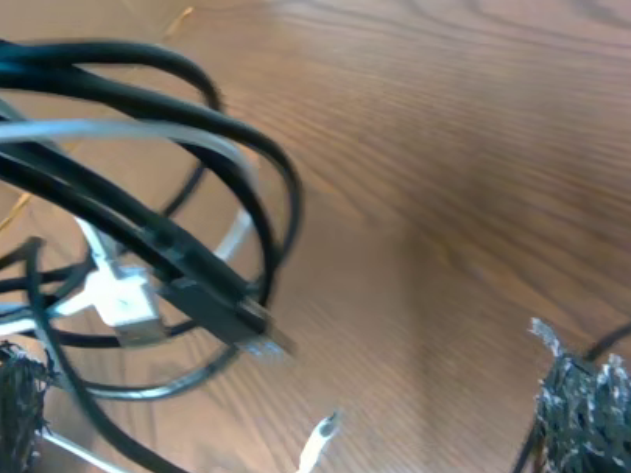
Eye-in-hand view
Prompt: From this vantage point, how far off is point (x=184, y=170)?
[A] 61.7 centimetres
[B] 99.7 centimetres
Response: A

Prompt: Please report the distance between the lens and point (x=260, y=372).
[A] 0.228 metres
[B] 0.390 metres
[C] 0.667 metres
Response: B

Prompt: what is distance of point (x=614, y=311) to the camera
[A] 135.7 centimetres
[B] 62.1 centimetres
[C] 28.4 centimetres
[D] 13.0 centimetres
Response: C

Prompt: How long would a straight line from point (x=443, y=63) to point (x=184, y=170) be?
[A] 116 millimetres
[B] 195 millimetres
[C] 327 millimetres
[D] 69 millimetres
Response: C

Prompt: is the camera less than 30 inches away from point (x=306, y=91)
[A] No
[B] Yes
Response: B

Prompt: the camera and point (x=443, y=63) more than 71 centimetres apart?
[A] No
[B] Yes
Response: A

